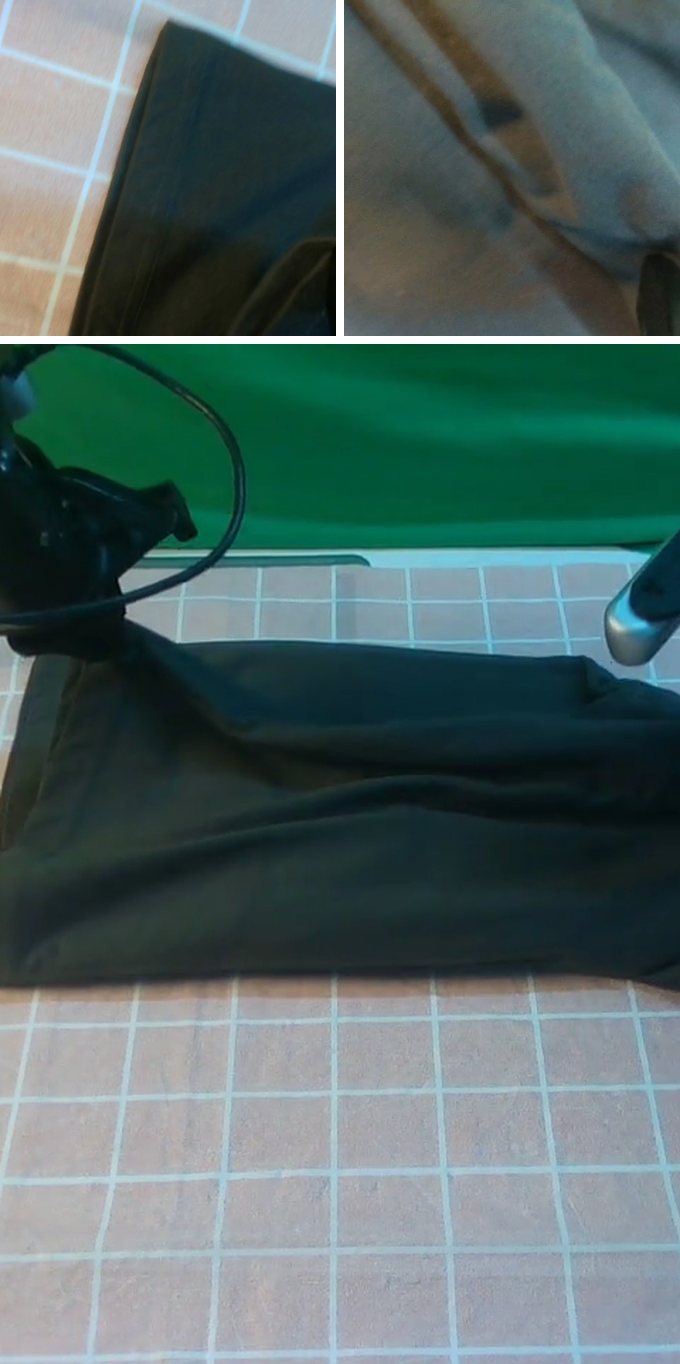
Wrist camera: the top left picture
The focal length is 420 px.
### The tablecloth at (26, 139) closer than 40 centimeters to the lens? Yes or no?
yes

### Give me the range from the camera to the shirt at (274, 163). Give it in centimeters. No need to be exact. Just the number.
21

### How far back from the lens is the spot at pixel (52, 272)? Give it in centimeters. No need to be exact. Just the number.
18

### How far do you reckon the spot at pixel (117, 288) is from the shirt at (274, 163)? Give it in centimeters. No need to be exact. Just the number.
10

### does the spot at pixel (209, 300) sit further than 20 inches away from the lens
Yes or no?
no

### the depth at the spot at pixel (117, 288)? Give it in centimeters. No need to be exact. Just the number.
19

